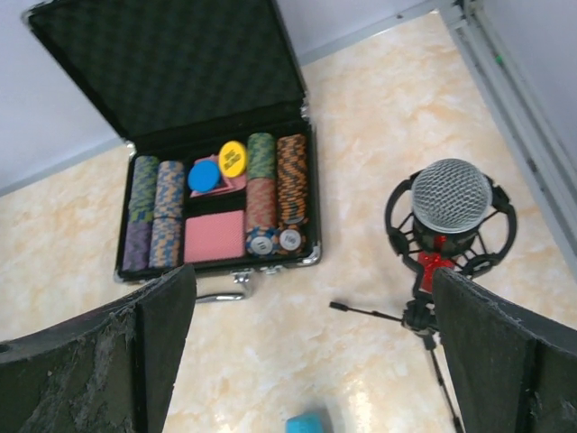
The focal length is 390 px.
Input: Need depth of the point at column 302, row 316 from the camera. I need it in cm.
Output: 48.8
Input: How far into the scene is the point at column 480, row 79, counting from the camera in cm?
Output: 50.9
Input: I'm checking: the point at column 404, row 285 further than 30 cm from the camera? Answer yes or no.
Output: Yes.
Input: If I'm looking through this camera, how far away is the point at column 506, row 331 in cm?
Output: 8.5
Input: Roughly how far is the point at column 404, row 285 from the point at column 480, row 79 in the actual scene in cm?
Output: 30.1
